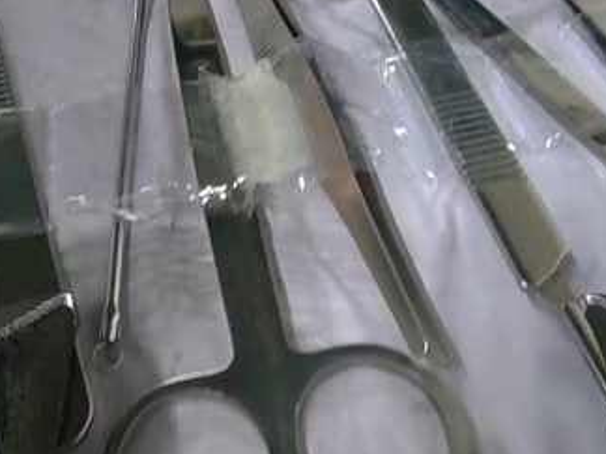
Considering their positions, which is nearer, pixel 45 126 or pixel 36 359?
pixel 36 359

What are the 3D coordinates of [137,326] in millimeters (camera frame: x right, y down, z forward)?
(-23, 14, 100)

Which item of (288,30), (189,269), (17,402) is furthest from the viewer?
(288,30)

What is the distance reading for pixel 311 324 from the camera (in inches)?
4.02

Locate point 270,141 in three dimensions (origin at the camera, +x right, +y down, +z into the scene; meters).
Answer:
(-0.006, -0.014, 0.121)

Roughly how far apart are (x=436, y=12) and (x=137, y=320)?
0.086m

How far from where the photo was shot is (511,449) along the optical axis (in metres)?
0.091

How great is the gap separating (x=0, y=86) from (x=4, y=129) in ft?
0.038

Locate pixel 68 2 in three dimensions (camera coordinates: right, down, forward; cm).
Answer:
(-4.6, -4.4, 14.5)

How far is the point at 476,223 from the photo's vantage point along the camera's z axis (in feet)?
0.368

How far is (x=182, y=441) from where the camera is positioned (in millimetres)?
90

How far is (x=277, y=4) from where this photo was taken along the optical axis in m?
0.146

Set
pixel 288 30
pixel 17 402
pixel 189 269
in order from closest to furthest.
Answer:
pixel 17 402
pixel 189 269
pixel 288 30

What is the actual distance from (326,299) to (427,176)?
0.091 ft

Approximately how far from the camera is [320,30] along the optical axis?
5.64 inches

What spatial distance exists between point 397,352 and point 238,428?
0.077 feet

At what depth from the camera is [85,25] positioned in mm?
141

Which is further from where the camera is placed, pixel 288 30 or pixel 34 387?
pixel 288 30

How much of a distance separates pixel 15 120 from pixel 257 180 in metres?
0.043

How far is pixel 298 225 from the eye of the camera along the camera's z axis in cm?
11.2

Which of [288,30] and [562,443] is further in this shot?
[288,30]

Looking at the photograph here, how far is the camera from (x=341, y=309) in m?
0.104

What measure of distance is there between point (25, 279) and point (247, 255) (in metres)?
0.032
